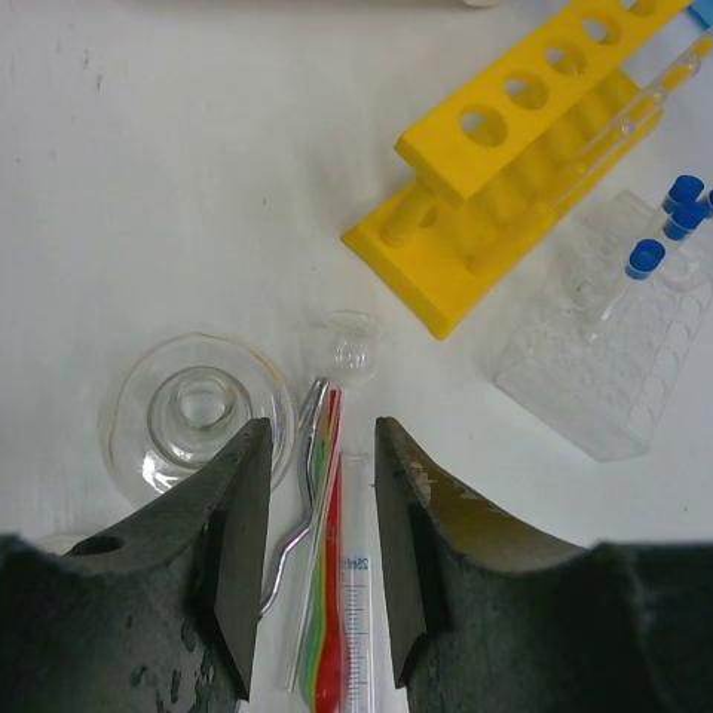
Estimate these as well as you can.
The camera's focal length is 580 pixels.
Distance from the fingertips to the blue cap @ x=649, y=251: 0.190 m.
